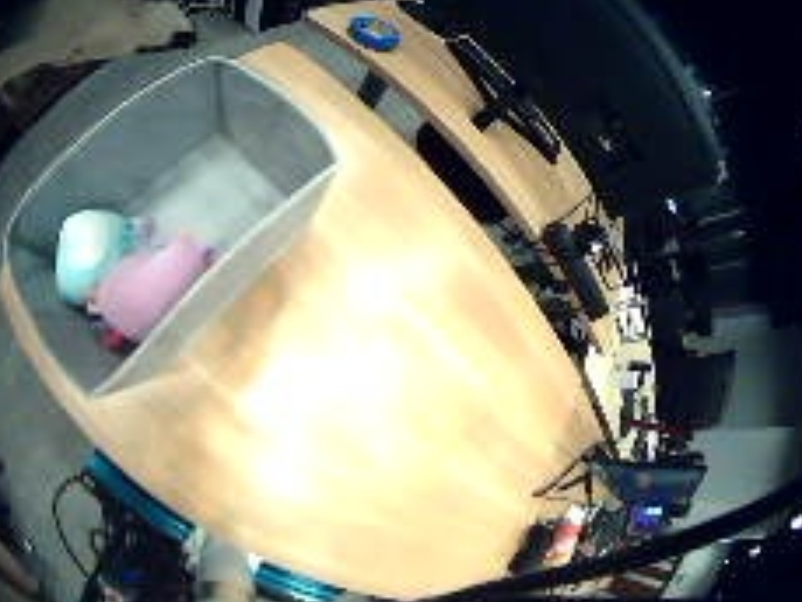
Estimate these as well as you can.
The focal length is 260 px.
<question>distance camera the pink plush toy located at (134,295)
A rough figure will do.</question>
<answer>Around 20 centimetres</answer>
